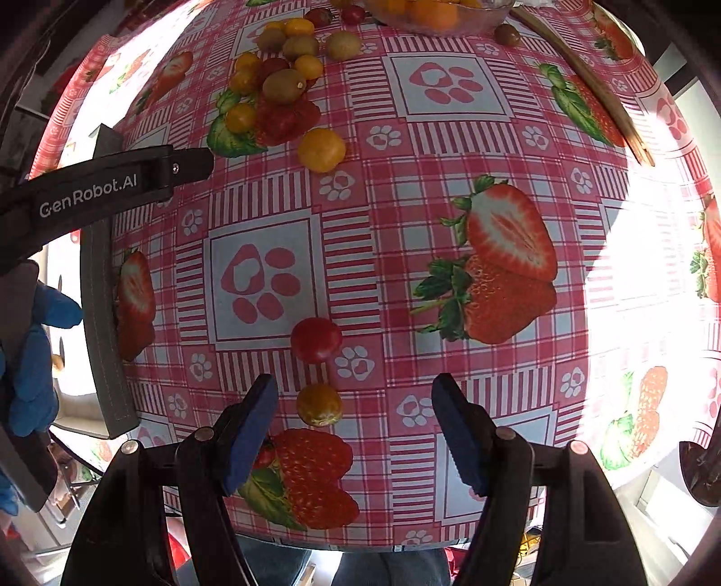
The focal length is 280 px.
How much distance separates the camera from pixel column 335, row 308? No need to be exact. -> roughly 0.14 m
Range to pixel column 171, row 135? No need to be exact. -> roughly 0.16 m
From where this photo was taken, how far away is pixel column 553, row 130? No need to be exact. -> roughly 0.12 m
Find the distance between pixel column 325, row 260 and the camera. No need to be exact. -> roughly 0.14 m
